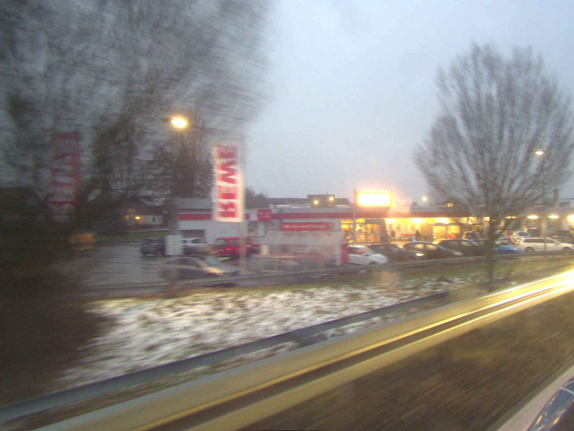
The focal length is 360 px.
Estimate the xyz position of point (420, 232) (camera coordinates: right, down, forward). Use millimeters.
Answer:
(18040, 2205, 48258)

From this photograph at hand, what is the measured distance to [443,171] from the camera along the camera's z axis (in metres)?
13.5

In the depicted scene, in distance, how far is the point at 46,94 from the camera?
2.35 metres

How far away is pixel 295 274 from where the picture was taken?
61.5ft

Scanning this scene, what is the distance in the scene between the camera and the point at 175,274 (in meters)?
19.0

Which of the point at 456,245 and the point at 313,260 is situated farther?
the point at 456,245

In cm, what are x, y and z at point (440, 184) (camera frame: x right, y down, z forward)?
(507, -97, 1179)

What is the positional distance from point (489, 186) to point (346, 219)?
38925 millimetres

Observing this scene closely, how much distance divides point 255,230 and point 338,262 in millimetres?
26901

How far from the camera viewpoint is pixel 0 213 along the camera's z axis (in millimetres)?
3453

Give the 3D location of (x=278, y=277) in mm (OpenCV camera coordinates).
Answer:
(-438, 3062, 18377)

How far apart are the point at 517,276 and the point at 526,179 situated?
40.7 ft

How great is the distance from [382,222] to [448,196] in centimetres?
3893

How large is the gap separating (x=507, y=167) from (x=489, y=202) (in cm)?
117

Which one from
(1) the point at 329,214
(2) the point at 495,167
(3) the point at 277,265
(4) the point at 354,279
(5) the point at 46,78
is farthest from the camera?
(1) the point at 329,214

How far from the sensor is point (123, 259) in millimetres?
29319

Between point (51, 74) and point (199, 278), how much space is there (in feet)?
49.8

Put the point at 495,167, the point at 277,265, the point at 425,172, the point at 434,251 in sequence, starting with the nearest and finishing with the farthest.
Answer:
the point at 495,167 < the point at 425,172 < the point at 277,265 < the point at 434,251

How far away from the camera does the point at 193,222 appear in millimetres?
43428

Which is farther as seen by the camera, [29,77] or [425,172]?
[425,172]

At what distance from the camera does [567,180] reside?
32.3 feet

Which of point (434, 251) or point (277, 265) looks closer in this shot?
point (277, 265)

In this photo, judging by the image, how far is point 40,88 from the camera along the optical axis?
219cm
